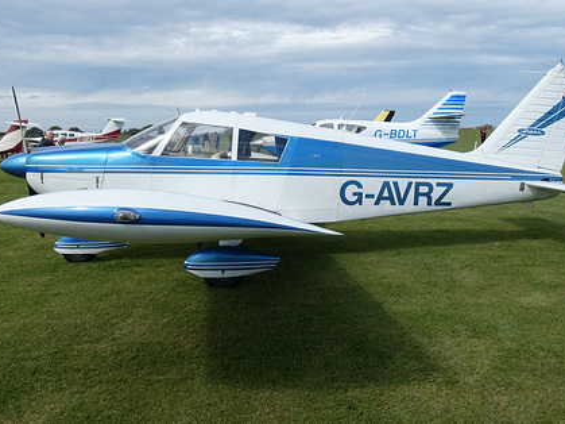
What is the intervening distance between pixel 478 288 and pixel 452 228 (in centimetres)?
300

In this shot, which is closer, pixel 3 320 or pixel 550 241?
pixel 3 320

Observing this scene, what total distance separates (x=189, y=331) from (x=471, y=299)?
114 inches

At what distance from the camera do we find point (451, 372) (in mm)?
3187

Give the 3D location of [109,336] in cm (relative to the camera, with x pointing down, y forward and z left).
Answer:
(110, 387, 151)

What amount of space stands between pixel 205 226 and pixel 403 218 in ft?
18.9

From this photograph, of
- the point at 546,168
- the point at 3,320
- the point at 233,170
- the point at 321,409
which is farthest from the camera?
the point at 546,168

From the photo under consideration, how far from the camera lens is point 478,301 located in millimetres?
4381

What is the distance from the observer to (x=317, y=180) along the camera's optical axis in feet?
18.0

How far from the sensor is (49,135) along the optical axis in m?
9.95

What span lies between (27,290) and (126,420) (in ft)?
9.43

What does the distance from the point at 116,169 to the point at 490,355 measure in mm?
4460

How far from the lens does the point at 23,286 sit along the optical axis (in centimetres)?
509

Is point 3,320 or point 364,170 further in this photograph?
point 364,170

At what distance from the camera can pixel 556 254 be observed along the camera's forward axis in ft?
19.3

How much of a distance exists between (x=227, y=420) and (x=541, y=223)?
7.26 metres

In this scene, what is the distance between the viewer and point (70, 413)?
9.46 feet

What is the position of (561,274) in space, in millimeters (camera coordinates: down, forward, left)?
(765, 5087, -3408)

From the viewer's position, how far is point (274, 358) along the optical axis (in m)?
3.44

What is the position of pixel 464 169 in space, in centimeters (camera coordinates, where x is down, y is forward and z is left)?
(-59, 588, -254)

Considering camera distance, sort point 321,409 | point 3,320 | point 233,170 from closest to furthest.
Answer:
point 321,409 → point 3,320 → point 233,170

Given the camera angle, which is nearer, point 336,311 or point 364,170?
point 336,311

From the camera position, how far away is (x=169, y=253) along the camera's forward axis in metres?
6.23
